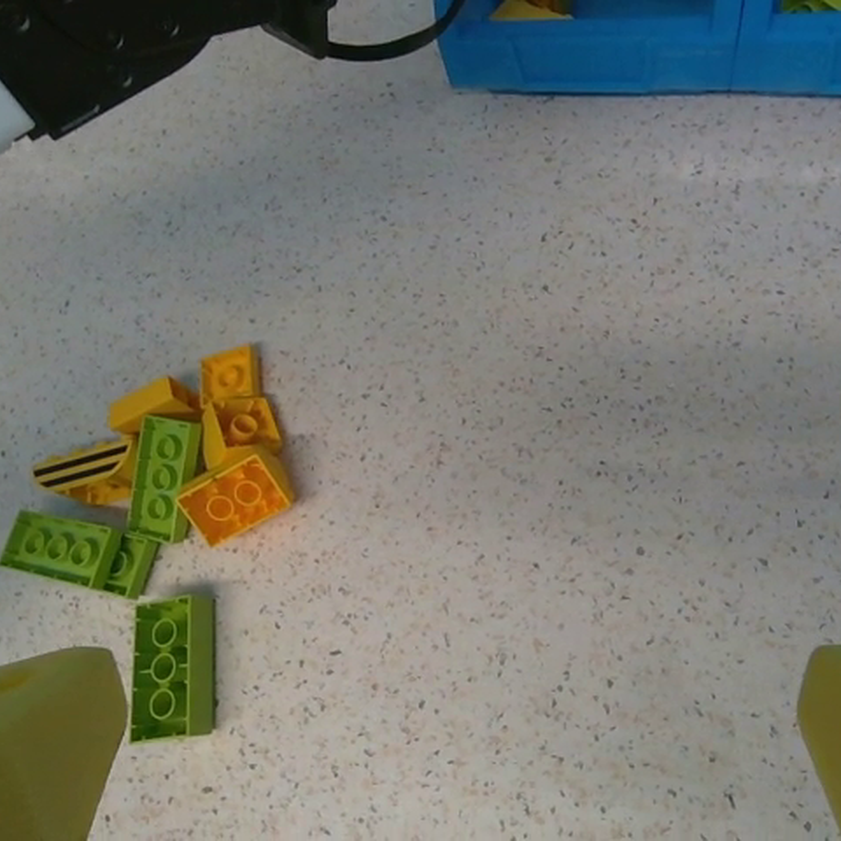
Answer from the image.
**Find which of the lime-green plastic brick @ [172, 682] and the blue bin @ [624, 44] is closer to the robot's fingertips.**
the lime-green plastic brick

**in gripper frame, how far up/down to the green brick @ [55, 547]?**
0.144 metres down

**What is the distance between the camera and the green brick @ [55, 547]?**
0.359 metres

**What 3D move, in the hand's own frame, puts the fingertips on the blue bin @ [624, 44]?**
0.085 metres right, 0.093 metres up and 0.322 metres forward

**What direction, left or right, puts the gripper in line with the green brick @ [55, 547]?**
left

